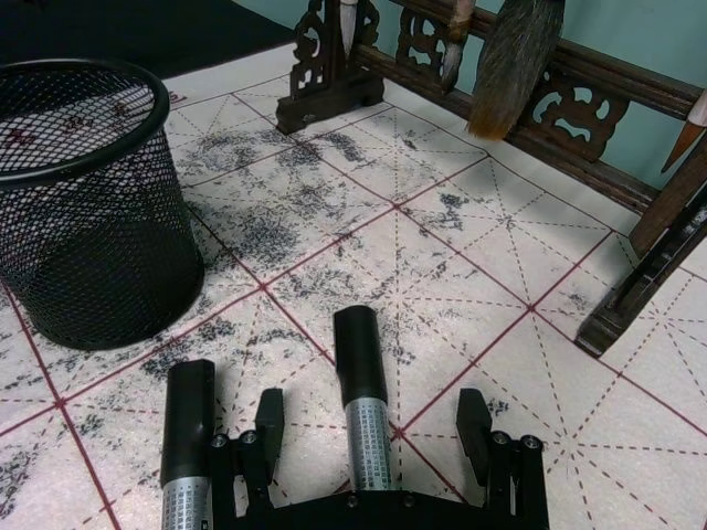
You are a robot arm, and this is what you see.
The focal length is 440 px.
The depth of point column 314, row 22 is 293 millimetres.
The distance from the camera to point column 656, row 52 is 267 millimetres.
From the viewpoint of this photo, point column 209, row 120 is 337 millimetres away.
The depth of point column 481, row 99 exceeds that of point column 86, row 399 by 36 millimetres.
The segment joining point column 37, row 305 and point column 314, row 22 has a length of 239 millimetres.
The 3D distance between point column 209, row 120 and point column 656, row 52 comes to 308 millimetres.
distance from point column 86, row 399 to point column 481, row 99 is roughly 228 millimetres
